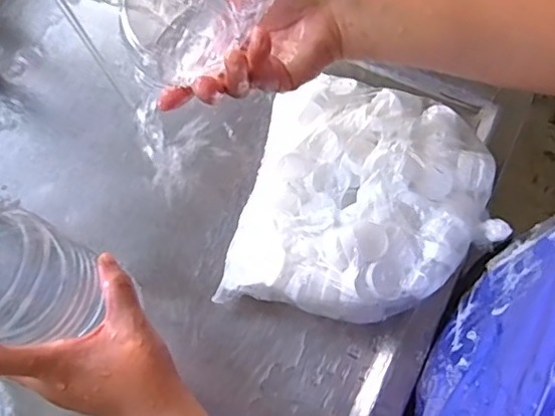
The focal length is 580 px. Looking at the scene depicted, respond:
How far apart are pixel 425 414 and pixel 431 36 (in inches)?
9.99

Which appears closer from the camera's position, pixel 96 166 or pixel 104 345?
pixel 104 345

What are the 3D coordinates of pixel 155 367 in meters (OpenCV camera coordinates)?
(-0.079, 0.103, 0.373)

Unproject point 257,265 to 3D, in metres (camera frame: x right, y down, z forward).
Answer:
(-0.016, 0.047, 0.468)

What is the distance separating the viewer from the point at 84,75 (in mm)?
579

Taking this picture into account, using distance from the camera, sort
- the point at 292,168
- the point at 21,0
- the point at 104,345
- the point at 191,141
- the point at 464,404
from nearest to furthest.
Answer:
the point at 464,404 < the point at 104,345 < the point at 292,168 < the point at 191,141 < the point at 21,0

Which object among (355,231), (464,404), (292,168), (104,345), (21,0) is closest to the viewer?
(464,404)

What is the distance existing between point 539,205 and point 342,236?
1.06 m

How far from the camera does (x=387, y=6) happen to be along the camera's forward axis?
14.78 inches

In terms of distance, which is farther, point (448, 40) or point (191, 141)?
point (191, 141)

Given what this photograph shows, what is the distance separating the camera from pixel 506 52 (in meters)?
0.37

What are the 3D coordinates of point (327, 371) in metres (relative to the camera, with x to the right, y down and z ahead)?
(0.041, 0.135, 0.479)

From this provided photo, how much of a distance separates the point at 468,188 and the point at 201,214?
235 mm

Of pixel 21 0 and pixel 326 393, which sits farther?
pixel 21 0

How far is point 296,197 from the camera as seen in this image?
0.48 meters

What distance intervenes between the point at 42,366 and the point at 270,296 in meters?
0.18

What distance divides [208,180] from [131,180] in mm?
72

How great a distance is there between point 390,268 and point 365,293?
0.092 feet

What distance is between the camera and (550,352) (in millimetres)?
259

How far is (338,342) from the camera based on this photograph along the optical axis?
485 millimetres

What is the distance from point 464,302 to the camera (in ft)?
1.44

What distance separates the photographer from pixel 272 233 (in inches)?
18.63

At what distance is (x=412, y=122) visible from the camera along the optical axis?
479mm
